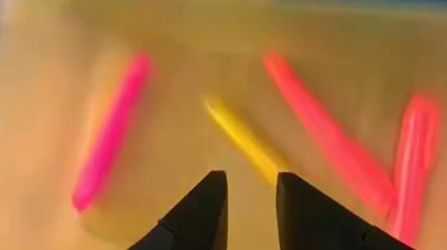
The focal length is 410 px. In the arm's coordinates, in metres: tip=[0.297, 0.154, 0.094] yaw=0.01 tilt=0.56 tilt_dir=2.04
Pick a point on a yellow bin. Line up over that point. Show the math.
Yellow bin: at (256, 119)
Spot straight below the gripper: (293, 189)
Offset right in the image ~ -0.017 m
Offset up in the image ~ 0.034 m
Image right, in the arm's axes = (cos(yaw), sin(yaw)) = (cos(0.01), sin(0.01)) = (1.000, 0.010)
Image up, in the arm's axes = (-sin(yaw), cos(yaw)) = (-0.010, 1.000)
Move = offset right * image right + offset up * image up = -0.017 * (1.000, 0.010) + 0.034 * (-0.010, 1.000) = (-0.017, 0.034) m
Goal = tip + move = (0.297, 0.154) + (-0.017, 0.034) = (0.280, 0.188) m
Length of the move = sqrt((-0.017)**2 + 0.034**2) = 0.038 m
Lined up before the move (within 0.02 m)? 0.038 >= 0.02, so no
